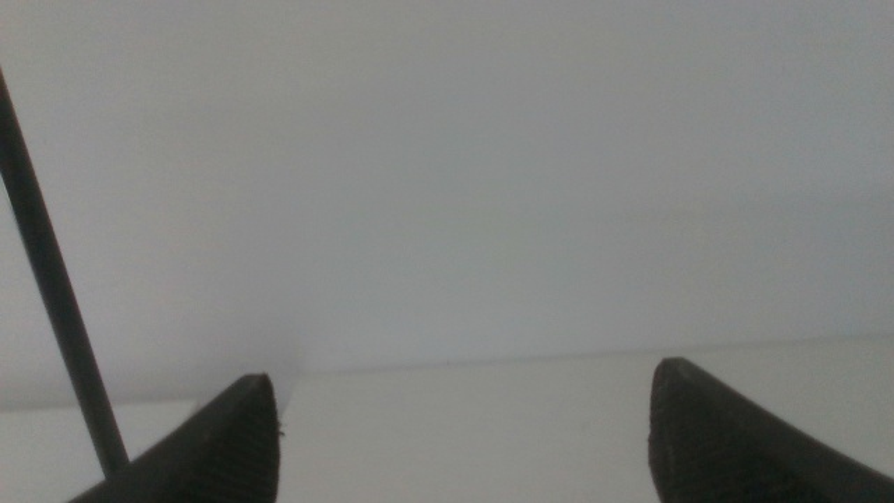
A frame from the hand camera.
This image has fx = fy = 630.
* **the black pole seen at [20, 179] left-right relation to gripper:** left
* **the black pole seen at [20, 179] depth (from camera):** 0.336 meters
